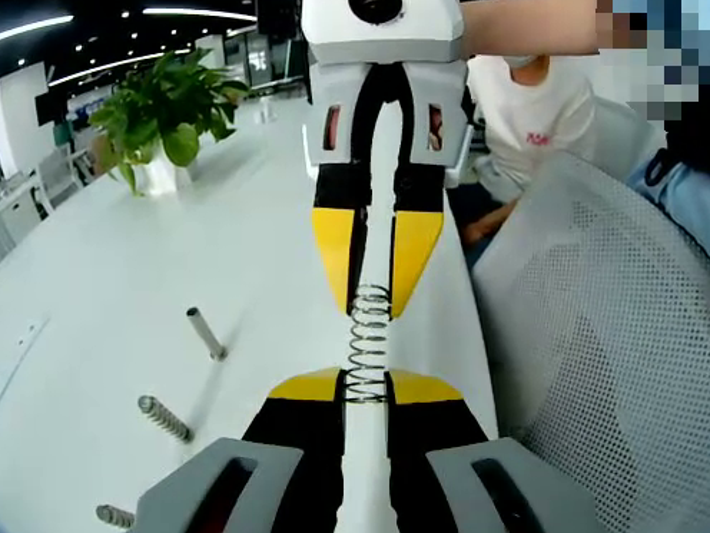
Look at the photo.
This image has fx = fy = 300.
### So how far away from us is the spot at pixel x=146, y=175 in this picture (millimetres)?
536 millimetres from the camera.

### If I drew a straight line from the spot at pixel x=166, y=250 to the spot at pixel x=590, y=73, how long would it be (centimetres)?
~102.5 centimetres

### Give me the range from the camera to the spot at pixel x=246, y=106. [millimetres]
I'd say 1498 millimetres.

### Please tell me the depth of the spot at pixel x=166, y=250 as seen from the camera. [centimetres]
It's roughly 39.1 centimetres from the lens.

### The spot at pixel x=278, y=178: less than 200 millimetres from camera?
no

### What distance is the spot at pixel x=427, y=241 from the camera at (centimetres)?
Looks like 12.5 centimetres.

